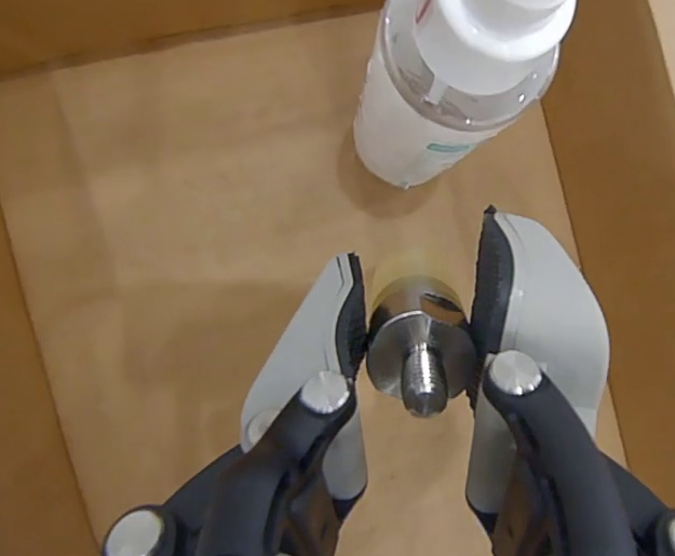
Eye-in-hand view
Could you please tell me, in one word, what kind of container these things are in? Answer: Box
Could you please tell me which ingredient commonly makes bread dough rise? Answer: Yeast
Check which of the small metal threaded fitting at pixel [413, 347] and the spot at pixel [478, 29] is farther from the camera. Answer: small metal threaded fitting
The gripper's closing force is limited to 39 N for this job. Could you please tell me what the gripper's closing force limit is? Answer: 39 N
Give the 3D distance separating the spot at pixel [478, 29] and the small metal threaded fitting at pixel [413, 347]. (in meters) No need to be exact. Answer: 0.06
Tell me the distance from the viewpoint to point [59, 293]. (in meters) No need to be exact. Answer: 0.20
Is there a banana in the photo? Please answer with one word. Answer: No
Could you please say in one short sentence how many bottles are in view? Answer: There is one bottle in view.
